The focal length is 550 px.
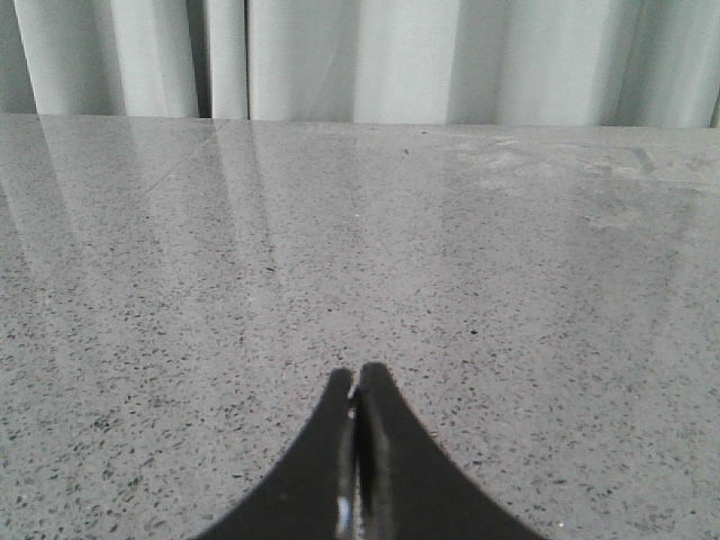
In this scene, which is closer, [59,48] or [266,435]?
[266,435]

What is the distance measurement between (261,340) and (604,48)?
537mm

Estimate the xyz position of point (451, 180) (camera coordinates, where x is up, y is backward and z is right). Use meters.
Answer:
(0.065, -0.475, 0.082)

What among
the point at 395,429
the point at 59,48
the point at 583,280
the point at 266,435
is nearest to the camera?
the point at 395,429

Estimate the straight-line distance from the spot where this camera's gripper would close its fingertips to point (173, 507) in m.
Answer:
0.107

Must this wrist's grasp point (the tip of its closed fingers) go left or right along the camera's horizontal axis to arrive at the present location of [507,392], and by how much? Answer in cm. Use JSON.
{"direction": "right", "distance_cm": 6.2}

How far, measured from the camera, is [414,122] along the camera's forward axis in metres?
0.654

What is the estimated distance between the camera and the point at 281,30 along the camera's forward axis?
607 millimetres

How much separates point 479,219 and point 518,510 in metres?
0.243

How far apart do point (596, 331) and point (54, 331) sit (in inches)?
10.52

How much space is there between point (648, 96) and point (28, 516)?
0.695 meters

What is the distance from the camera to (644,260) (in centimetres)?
34.5

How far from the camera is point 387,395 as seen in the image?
3.87 inches

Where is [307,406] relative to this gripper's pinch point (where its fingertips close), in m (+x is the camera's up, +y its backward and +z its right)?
(-0.029, -0.111, -0.023)

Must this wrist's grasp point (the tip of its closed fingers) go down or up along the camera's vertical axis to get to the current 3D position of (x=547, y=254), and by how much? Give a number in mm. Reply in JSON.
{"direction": "up", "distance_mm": 33}

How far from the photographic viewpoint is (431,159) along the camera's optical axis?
0.529m

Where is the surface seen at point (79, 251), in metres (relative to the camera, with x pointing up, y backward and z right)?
(0.003, -0.350, -0.174)

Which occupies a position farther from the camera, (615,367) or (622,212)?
(622,212)

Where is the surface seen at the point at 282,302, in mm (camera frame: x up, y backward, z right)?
(-24, -298, -40)

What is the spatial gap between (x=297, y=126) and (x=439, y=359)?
1.431ft

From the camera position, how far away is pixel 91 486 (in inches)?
7.60

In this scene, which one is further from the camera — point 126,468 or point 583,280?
point 583,280

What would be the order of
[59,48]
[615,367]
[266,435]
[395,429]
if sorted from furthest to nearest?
[59,48] → [615,367] → [266,435] → [395,429]

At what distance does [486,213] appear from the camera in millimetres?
412

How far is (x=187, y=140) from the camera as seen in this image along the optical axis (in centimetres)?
57.5

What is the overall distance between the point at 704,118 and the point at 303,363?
0.604 metres

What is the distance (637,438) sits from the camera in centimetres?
21.4
